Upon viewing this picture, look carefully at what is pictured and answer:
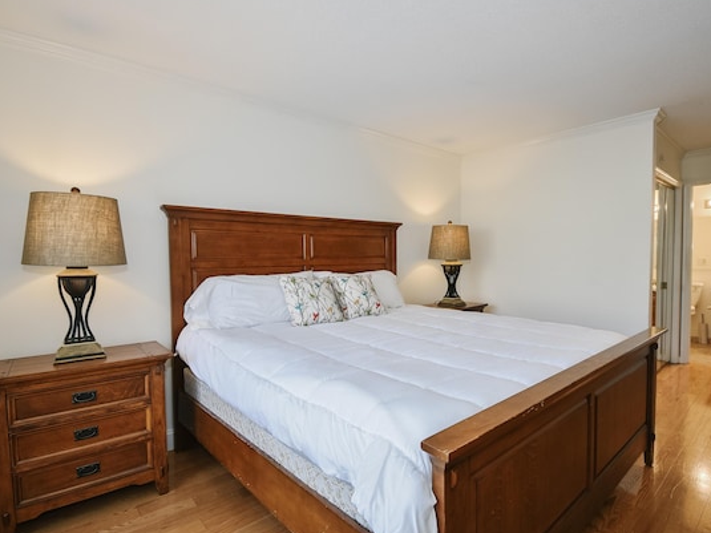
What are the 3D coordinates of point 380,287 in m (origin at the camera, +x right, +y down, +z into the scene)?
(0.21, 0.17, 3.40)

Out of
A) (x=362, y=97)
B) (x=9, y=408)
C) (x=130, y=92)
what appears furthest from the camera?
(x=362, y=97)

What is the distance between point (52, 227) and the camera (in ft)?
6.40

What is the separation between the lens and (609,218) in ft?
11.6

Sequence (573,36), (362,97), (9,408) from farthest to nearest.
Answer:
(362,97)
(573,36)
(9,408)

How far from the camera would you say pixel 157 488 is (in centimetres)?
218

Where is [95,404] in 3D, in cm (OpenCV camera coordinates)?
(-123, 66, 201)

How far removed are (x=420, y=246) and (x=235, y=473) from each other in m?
2.87

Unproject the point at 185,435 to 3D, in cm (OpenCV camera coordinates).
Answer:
(-108, 107, 267)

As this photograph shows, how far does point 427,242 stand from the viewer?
4.34 meters

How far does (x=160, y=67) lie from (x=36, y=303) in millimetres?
1539

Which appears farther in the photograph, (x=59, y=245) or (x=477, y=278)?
(x=477, y=278)

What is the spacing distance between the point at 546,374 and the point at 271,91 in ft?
8.16

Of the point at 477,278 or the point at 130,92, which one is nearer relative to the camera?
the point at 130,92

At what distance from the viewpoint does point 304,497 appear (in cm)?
149

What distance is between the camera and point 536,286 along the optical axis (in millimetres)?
4059

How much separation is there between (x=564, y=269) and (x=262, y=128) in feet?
9.65

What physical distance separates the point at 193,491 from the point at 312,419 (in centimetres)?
125

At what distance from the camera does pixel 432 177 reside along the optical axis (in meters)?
4.38

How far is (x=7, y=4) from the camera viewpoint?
6.46 feet

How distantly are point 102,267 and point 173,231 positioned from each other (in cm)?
44

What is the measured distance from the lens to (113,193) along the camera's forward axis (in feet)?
8.22

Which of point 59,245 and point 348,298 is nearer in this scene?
point 59,245
